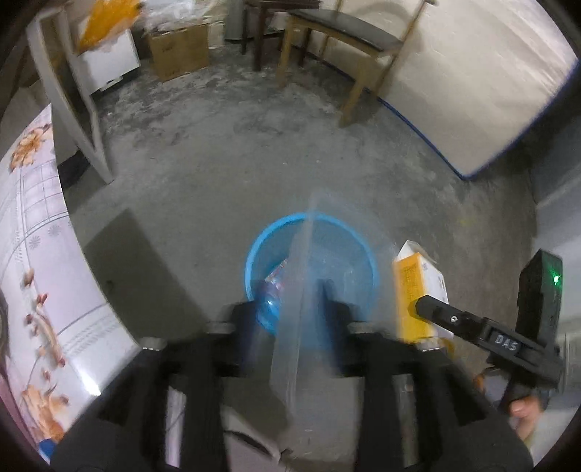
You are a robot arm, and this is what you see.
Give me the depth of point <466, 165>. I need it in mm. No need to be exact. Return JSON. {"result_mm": 853}
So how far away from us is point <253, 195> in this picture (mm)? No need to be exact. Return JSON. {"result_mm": 674}
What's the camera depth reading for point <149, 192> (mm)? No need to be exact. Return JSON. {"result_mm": 620}
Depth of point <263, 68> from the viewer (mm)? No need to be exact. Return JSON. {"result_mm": 951}
